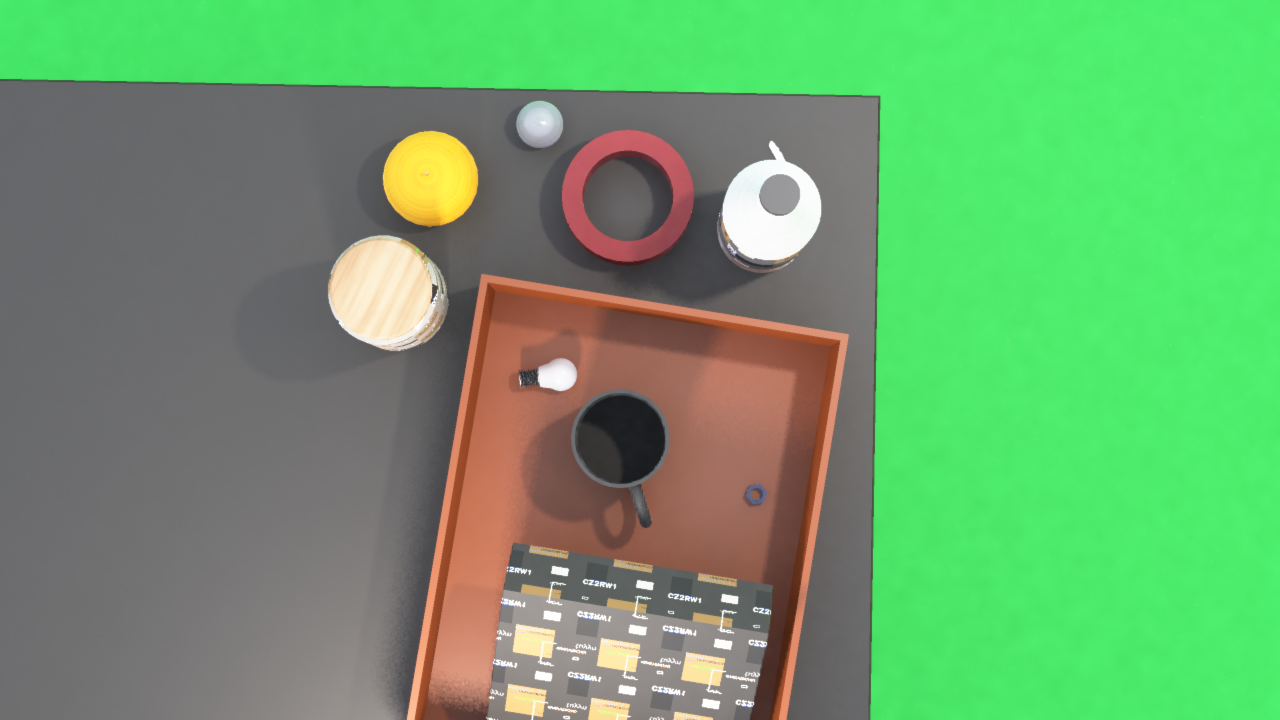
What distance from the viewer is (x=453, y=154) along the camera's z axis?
220.7 cm

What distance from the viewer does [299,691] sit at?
225.5 centimetres

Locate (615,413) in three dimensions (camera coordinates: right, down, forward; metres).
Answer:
(-0.021, 0.045, 2.257)

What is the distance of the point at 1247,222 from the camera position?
2907mm

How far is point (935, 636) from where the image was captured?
2891mm

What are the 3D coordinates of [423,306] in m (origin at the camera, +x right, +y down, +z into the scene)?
(-0.172, -0.042, 2.113)

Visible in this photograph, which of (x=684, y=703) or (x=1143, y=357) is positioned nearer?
(x=684, y=703)

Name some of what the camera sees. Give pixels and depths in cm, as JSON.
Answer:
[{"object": "jar", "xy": [388, 293], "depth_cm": 211.3}, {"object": "bulb", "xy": [550, 375], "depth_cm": 223.7}]

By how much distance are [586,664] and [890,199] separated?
36.51 inches

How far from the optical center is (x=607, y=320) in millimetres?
2264

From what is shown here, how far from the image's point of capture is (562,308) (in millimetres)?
2264

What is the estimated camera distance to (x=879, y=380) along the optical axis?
2901 millimetres

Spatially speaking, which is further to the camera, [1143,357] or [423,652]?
[1143,357]

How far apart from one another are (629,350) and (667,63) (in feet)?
2.38

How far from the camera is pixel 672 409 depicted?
2261 mm

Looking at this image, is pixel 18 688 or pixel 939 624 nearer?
pixel 18 688

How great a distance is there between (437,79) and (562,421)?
0.76 m

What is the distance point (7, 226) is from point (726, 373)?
0.62 meters
